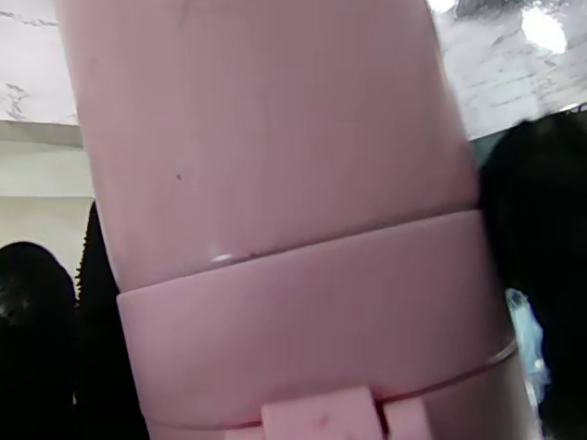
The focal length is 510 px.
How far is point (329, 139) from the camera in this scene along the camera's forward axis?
66 millimetres

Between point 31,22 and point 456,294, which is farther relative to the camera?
point 31,22

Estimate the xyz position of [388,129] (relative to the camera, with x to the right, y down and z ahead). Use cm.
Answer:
(1.2, -1.2, 6.9)

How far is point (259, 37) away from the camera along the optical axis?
6.6 cm

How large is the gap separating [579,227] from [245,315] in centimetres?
4.5

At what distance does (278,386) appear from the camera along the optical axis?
63 mm

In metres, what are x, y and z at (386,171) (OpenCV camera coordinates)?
(0.012, -0.006, 0.068)

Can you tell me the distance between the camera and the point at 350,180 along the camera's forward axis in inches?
2.61

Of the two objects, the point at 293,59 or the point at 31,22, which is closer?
the point at 293,59

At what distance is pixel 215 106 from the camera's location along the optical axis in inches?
2.59

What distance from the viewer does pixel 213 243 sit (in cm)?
6.5

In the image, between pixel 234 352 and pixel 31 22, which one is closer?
pixel 234 352

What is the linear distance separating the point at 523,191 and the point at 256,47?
0.139ft

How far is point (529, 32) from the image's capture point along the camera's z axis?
0.446m

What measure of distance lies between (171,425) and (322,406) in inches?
0.85

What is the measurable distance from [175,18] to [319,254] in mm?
36

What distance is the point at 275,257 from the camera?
6.4 centimetres

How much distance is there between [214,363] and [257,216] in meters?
0.020

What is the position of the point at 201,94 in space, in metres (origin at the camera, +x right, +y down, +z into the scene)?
(-0.012, -0.016, 0.066)

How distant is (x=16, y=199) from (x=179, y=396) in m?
0.527

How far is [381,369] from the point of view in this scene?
0.064 metres
